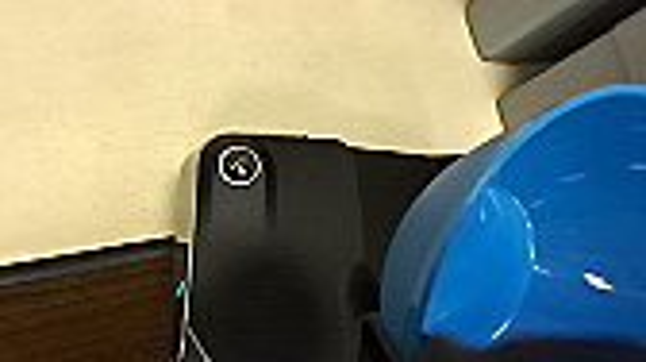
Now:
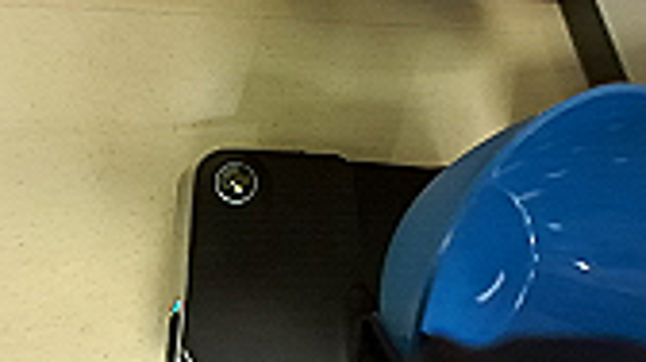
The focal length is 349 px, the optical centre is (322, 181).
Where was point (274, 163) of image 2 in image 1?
[278, 147]
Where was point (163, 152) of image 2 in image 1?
[164, 137]
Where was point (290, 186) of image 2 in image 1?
[293, 170]
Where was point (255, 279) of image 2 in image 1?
[259, 260]
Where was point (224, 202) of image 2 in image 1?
[228, 183]
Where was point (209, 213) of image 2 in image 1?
[213, 193]
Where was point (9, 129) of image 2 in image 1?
[8, 112]
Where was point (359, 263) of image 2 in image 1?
[361, 246]
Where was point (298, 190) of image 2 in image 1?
[301, 174]
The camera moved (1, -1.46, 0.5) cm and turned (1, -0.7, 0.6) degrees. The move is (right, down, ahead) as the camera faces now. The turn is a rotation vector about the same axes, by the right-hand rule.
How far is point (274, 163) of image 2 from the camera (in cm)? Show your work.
Match in image 1: (278, 147)
Lens distortion: small
Corrected for the turn = (278, 147) rotated by (-1, 0.7, -0.6) degrees = (282, 154)
Parallax in y = 154 - 163 = -9 px, too small to triangulate
Estimated depth ≈ 50.2 cm
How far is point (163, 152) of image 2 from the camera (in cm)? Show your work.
Match in image 1: (164, 137)
Lens distortion: small
Corrected for the turn = (164, 137) rotated by (-1, 0.7, -0.6) degrees = (169, 145)
Parallax in y = 145 - 152 = -7 px, too small to triangulate
Estimated depth ≈ 76.4 cm
